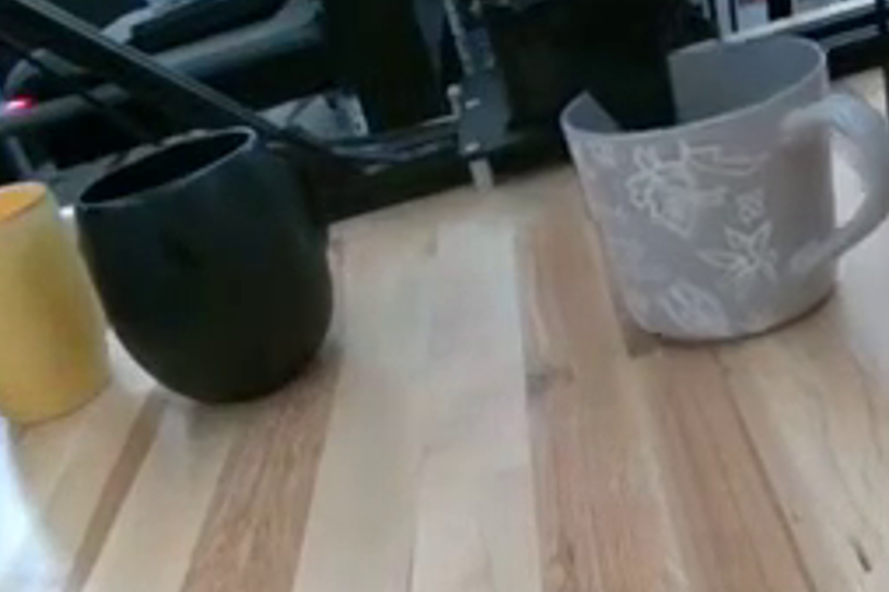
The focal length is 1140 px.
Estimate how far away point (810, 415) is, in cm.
40.1
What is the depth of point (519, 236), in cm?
62.2
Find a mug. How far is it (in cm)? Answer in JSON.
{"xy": [715, 183], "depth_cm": 42.1}
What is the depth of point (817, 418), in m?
0.398
